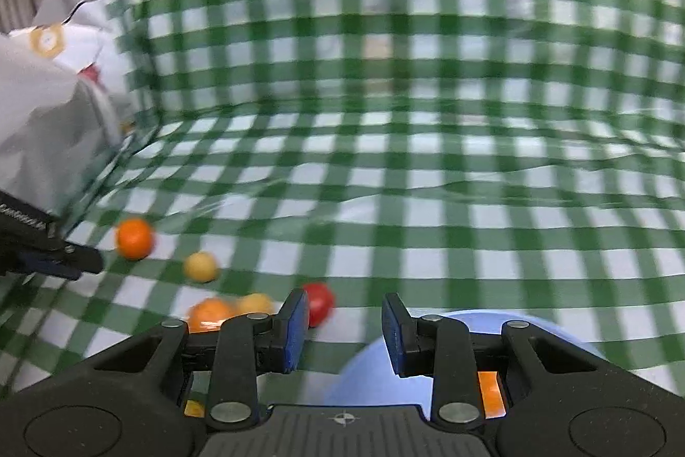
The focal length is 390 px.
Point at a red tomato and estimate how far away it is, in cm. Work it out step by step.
Pixel: (321, 300)
Opposite edges: (316, 282), (323, 320)
Size in pixels = sqrt((323 - 316)**2 + (320 - 282)**2) = 39 px
Real size ~ 2.9 cm
Distance = focal length * real size / size in pixels = 390 * 2.9 / 39 = 29.0 cm
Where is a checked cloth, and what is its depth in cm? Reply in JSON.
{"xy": [485, 85], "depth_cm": 47.2}
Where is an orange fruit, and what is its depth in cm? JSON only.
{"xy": [134, 234], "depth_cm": 32.5}
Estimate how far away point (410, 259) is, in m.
0.316
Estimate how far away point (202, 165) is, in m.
0.447
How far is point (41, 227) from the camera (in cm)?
18.8
